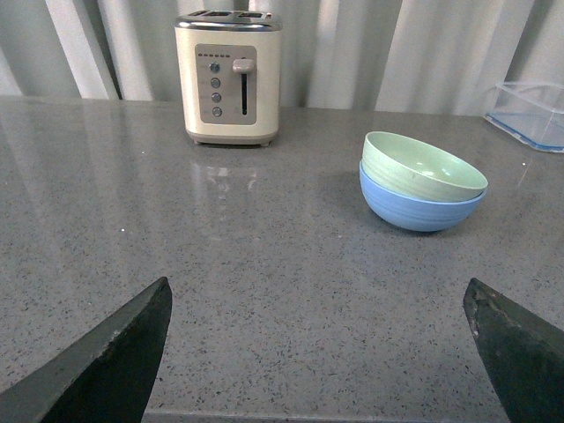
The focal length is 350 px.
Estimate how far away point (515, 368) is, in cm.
8.1
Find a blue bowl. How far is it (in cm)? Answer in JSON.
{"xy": [410, 213], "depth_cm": 35.0}
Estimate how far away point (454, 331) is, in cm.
27.5
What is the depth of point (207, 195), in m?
0.441
